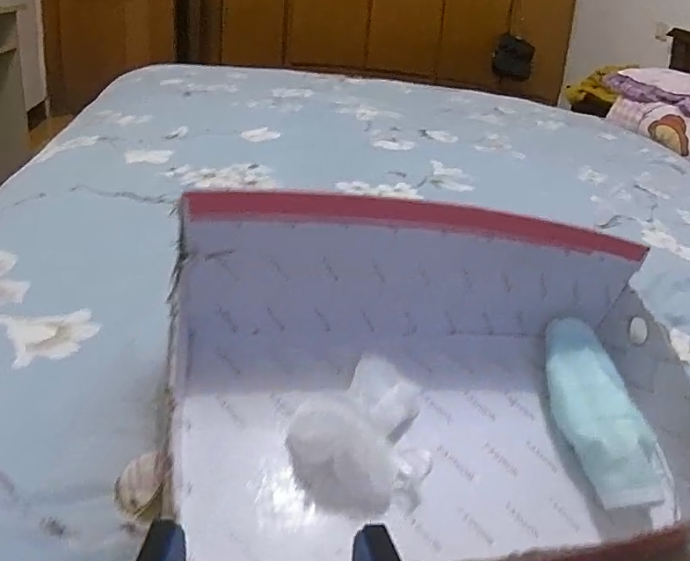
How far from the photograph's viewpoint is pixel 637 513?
24.3cm

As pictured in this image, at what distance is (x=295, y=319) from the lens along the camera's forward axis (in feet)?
0.992

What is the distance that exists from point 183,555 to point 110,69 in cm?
338.5

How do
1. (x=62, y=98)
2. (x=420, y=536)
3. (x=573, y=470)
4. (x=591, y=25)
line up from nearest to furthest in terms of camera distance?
1. (x=420, y=536)
2. (x=573, y=470)
3. (x=591, y=25)
4. (x=62, y=98)

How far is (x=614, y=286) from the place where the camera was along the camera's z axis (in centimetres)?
32.0

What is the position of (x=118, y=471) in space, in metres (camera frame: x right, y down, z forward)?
(-0.099, 0.082, 0.209)

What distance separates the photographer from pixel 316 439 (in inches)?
8.45

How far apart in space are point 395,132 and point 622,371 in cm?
57.3

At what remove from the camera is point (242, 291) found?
0.282m

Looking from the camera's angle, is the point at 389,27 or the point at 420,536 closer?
the point at 420,536

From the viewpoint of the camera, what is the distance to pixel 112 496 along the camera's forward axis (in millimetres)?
198

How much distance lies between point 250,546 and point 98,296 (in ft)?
0.660

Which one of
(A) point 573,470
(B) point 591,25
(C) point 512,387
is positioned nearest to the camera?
(A) point 573,470

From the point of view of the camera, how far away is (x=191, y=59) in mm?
2973

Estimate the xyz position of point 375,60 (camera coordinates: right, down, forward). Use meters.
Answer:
(0.197, -1.201, 2.753)

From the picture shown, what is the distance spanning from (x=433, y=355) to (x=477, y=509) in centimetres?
10.2

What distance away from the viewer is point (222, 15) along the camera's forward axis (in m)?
2.672

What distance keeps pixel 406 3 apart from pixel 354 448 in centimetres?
288.7

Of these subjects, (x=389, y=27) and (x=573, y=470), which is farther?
(x=389, y=27)

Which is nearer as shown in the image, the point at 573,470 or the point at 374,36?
the point at 573,470

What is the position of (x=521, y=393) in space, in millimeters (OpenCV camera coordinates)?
(105, 62, 299)

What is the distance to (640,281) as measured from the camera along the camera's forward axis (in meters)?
0.489

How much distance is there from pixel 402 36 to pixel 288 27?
59.1 centimetres
